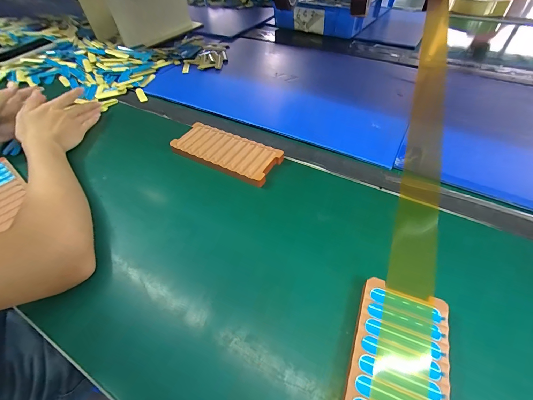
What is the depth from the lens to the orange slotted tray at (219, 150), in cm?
43.0
